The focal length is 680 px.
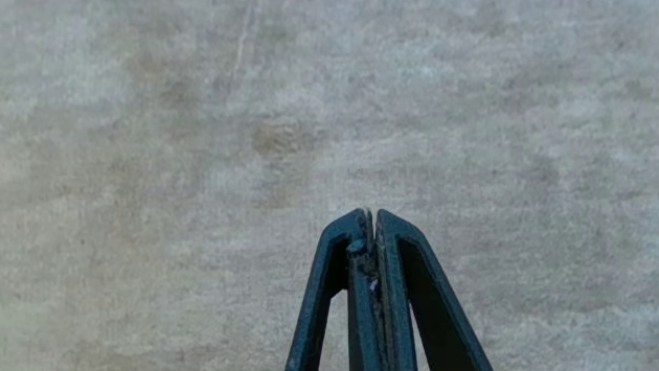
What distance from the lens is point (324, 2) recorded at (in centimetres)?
75.7

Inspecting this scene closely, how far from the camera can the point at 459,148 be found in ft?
2.285

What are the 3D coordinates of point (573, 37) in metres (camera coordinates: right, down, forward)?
(0.254, -0.153, 0.731)

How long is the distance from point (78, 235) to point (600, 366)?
1.748 ft

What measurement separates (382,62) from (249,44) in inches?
5.70

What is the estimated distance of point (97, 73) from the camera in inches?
29.19

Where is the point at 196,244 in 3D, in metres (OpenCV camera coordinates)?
(-0.138, 0.061, 0.675)

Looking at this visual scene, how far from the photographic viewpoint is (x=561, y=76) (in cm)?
71.8

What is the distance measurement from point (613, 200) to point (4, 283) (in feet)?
2.046

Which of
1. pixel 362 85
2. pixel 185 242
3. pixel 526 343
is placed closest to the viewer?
pixel 526 343

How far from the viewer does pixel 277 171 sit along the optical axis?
0.697 metres

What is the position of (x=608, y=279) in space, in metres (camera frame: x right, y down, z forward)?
(0.267, 0.092, 0.644)

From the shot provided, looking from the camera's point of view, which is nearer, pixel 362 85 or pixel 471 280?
pixel 471 280

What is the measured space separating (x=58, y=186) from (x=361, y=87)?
33.7 cm

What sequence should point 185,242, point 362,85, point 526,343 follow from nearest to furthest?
1. point 526,343
2. point 185,242
3. point 362,85

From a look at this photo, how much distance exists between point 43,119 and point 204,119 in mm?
177

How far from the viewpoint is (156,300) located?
658 millimetres

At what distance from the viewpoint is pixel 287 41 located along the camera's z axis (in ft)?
2.441

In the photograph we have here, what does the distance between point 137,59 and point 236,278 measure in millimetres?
271

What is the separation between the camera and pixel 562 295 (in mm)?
642

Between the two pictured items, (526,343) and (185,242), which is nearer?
(526,343)

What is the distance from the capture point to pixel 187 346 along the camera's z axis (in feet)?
2.107
